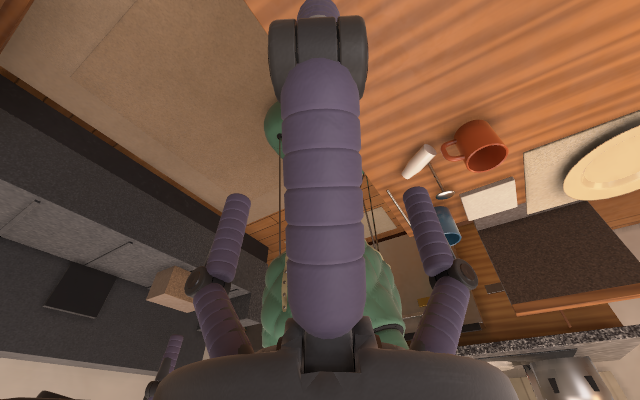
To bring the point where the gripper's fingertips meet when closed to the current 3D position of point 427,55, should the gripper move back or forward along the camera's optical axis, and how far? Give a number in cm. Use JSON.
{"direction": "forward", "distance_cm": 32.6}

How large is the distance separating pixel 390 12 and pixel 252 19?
83.4 centimetres

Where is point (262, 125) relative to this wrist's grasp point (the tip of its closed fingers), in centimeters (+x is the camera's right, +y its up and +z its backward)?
(-30.4, 36.9, -126.6)

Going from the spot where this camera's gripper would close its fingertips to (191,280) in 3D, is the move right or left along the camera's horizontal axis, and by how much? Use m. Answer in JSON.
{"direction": "left", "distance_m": 0.060}

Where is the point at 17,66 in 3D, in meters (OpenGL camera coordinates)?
(-1.322, 0.584, -1.165)

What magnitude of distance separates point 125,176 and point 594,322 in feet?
8.60

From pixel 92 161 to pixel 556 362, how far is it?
9.040 ft

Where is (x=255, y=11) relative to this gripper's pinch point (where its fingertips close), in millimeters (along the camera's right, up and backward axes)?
(-101, 266, -275)

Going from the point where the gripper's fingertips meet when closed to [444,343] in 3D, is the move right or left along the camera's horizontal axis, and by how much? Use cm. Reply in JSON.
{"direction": "right", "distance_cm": 3.9}

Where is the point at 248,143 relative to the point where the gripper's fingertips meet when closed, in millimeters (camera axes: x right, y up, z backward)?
(-401, 294, -1354)

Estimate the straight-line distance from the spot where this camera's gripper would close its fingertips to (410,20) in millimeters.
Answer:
411

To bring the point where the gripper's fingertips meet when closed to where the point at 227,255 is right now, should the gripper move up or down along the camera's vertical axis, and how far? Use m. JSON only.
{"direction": "down", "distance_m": 0.047}

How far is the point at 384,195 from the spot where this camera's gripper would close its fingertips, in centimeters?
63.0

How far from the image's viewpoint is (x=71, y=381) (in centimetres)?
155.3

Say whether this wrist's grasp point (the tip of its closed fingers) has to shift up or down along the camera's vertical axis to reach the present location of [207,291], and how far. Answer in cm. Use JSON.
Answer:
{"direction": "down", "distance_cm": 6.0}

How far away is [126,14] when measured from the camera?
1016 millimetres

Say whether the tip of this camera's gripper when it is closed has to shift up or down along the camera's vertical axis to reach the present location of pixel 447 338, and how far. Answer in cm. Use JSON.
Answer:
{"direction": "down", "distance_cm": 6.8}

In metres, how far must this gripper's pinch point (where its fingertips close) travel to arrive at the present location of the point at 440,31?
0.43

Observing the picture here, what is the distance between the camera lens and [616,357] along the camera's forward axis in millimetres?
1590

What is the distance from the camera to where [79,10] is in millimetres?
1010
